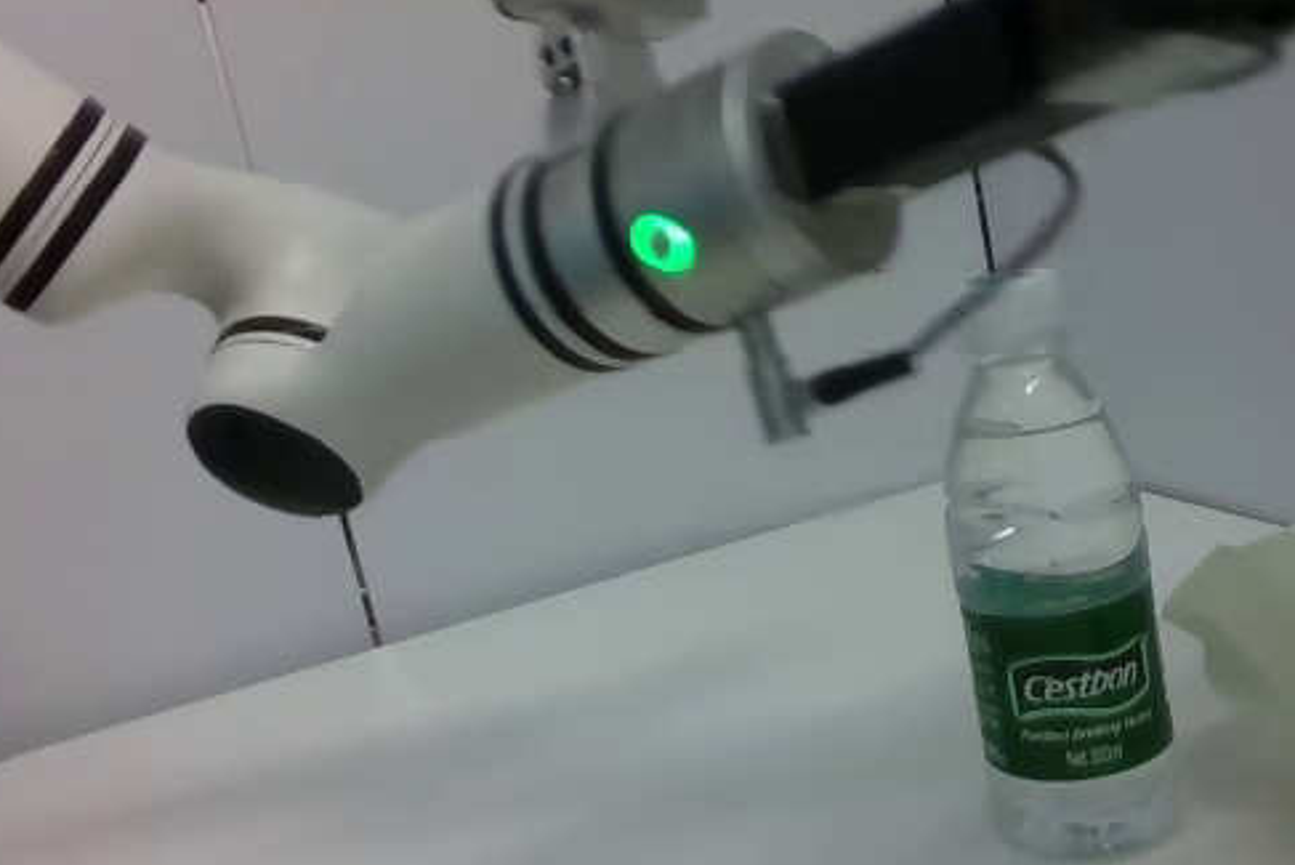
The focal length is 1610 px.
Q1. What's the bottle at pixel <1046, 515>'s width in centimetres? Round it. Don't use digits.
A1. six centimetres

